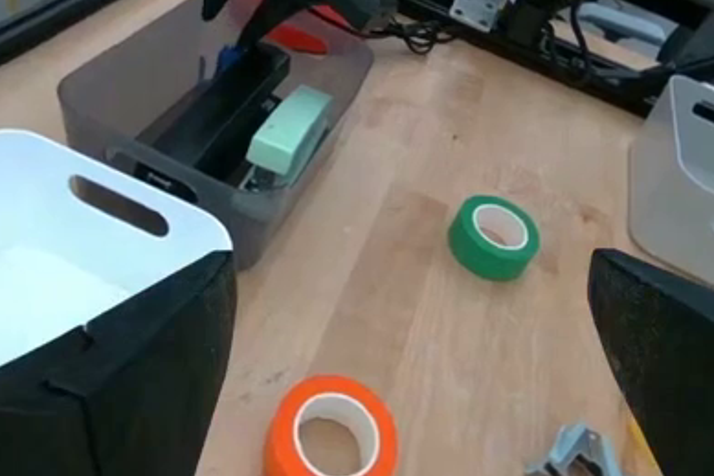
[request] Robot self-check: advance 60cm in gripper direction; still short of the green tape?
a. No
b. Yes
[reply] a
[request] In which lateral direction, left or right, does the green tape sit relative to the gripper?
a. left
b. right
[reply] b
